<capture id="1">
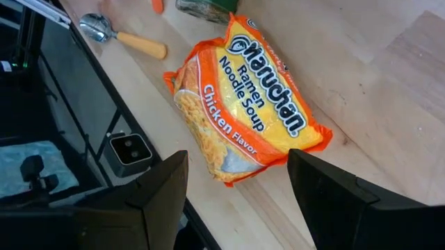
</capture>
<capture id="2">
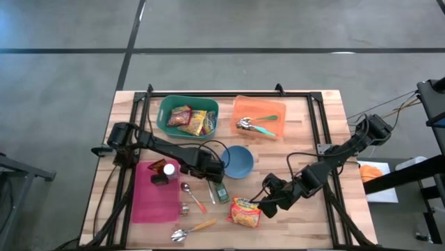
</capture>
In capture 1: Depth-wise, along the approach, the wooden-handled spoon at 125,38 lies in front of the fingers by 9.4 inches.
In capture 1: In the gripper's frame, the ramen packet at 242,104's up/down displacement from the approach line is 0.2 inches up.
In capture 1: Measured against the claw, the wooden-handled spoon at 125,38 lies left.
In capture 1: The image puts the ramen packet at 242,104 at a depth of 7.2 inches.
